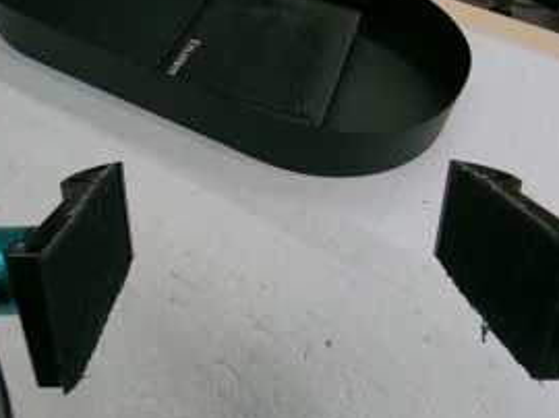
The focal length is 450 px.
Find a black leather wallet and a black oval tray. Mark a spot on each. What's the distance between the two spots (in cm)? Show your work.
Black leather wallet: pixel (259, 48), depth ≈ 25.0 cm
Black oval tray: pixel (94, 19), depth ≈ 27.7 cm
Gap in the image plane ≈ 10.6 cm
Depth gap = 27.7 − 25.0 = 2.7 cm
Straight-line distance = √(gap in the image plane² + depth gap²) = √(10.6² + 2.7²) = 10.9 cm
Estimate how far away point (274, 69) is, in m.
0.240
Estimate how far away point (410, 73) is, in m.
0.265
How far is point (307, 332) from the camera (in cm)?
16.9
